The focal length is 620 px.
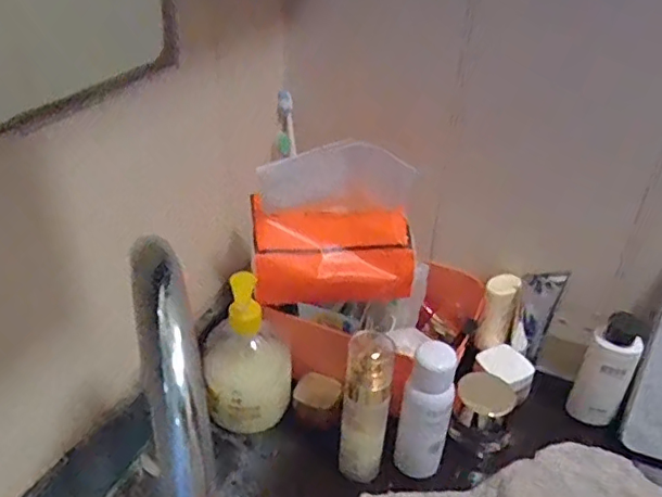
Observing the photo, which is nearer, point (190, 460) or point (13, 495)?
point (190, 460)

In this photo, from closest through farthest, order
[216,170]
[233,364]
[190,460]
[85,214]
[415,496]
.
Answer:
[190,460], [85,214], [415,496], [233,364], [216,170]

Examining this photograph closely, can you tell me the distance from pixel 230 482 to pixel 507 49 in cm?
46.2

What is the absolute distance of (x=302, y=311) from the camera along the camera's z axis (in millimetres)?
611

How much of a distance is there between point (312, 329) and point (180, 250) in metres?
0.174

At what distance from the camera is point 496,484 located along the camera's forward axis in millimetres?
557

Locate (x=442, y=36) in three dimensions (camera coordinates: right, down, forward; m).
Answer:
(0.113, -0.216, 0.628)

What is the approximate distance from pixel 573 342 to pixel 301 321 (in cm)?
31.8

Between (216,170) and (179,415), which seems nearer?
(179,415)

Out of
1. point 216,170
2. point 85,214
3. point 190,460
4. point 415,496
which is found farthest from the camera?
point 216,170

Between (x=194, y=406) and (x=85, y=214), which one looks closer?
(x=194, y=406)

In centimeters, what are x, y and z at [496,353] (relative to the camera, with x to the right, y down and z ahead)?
(18.4, 11.7, 68.6)

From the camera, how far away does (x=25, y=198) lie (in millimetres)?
435

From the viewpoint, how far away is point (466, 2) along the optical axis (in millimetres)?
561

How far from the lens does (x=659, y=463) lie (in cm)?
61.2

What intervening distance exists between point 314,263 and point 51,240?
0.755ft

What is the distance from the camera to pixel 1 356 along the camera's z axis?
1.482 feet

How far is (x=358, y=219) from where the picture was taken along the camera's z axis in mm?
589

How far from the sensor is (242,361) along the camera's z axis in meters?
0.598

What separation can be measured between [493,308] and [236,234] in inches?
11.43

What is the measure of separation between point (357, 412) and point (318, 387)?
0.296 ft

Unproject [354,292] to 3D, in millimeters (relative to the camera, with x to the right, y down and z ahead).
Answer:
(23, 42, 594)

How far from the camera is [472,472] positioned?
0.612 metres
